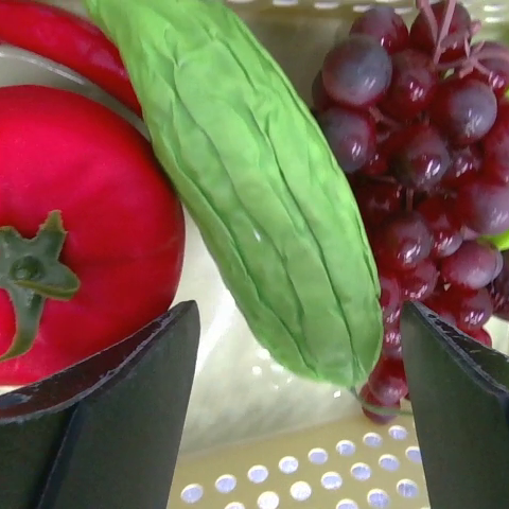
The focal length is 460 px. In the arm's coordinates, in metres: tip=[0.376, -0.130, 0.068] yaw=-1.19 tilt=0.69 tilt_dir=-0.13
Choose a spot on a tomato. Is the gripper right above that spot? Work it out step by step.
Tomato: at (5, 154)
Spot straight below the gripper: (299, 312)
Offset right in the image ≈ -0.073 m
Offset up in the image ≈ 0.054 m
Image right, in the arm's axes = (cos(yaw), sin(yaw)) = (cos(-1.19), sin(-1.19)) = (0.372, -0.928)
Image up, in the arm's axes = (-sin(yaw), cos(yaw)) = (0.928, 0.372)
Move = offset right × image right + offset up × image up = -0.073 × (0.372, -0.928) + 0.054 × (0.928, 0.372) = (0.023, 0.088) m
New position = tip + move = (0.376, -0.130) + (0.023, 0.088) = (0.399, -0.042) m
Distance to move = √(0.023² + 0.088²) = 0.091 m
Lined up (within 0.02 m)? 0.091 ≥ 0.02, so no
